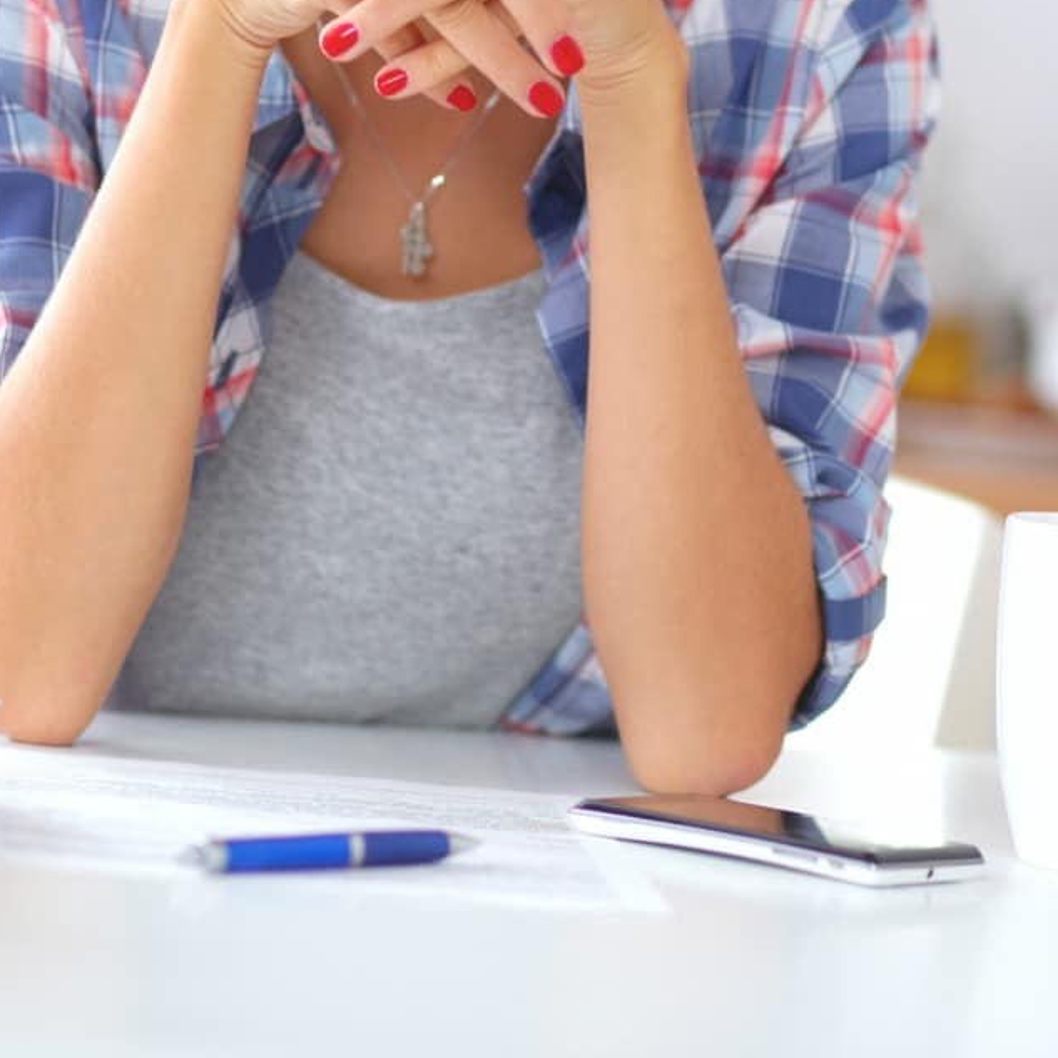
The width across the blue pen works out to 1 centimeter.
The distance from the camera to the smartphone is 114 centimeters.
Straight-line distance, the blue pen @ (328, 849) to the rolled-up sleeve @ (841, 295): 51 centimeters.
